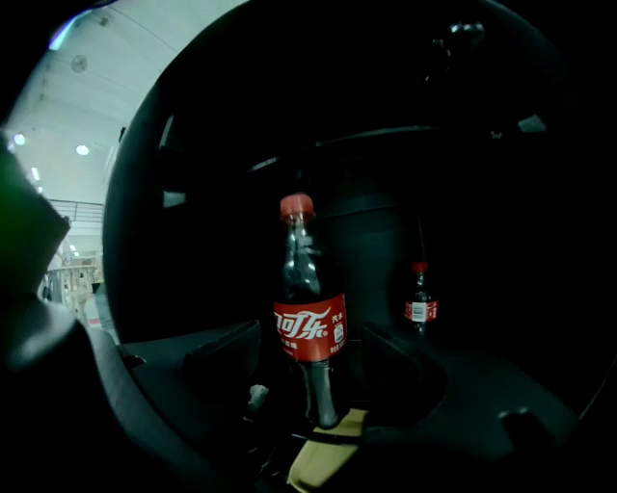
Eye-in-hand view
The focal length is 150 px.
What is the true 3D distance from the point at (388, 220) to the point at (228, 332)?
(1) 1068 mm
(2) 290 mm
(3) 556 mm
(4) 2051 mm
(2)

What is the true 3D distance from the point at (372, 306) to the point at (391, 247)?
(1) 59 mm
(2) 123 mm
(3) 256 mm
(2)

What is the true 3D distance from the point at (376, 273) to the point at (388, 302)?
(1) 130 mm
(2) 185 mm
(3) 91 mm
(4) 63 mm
(4)

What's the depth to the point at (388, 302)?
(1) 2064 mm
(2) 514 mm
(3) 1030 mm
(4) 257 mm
(4)

